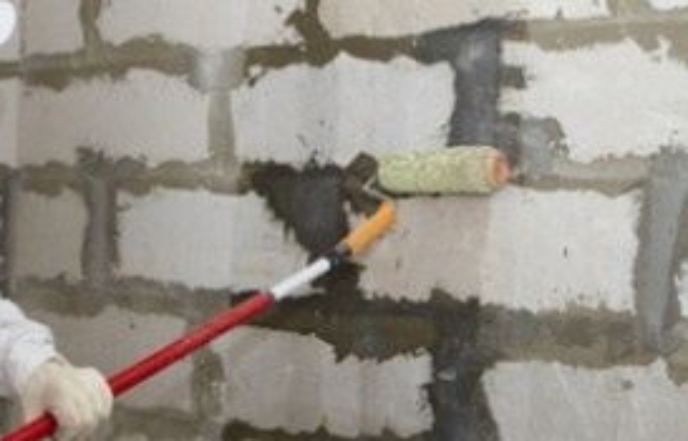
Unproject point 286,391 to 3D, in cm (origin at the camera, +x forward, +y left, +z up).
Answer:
(201, 10, -30)

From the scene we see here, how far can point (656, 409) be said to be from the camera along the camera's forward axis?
165 centimetres

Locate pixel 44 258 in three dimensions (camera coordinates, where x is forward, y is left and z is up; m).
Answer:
(2.38, 0.64, -0.08)

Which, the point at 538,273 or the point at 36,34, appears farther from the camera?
the point at 36,34

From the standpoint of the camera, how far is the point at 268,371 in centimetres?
203

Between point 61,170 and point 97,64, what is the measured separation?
0.24 meters

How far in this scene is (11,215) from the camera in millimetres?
2429

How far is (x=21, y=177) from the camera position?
95.3 inches

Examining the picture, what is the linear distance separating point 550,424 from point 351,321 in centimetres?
38

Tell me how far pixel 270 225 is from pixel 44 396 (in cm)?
56

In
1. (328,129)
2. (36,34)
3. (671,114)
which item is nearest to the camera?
(671,114)

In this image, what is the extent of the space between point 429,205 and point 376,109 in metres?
0.19

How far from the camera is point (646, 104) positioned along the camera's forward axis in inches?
65.1

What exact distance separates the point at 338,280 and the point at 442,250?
0.21 meters

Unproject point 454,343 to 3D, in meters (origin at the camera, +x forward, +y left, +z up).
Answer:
(1.82, -0.17, -0.20)

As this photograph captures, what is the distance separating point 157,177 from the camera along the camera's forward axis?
2.19 meters

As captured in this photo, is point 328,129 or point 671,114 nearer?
point 671,114

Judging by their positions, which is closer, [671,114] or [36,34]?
[671,114]

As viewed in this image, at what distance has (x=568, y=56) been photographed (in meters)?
1.72

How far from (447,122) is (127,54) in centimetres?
74

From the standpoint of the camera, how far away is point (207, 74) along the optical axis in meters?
2.11

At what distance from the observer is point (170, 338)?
218cm

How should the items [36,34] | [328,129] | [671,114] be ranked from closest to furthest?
1. [671,114]
2. [328,129]
3. [36,34]
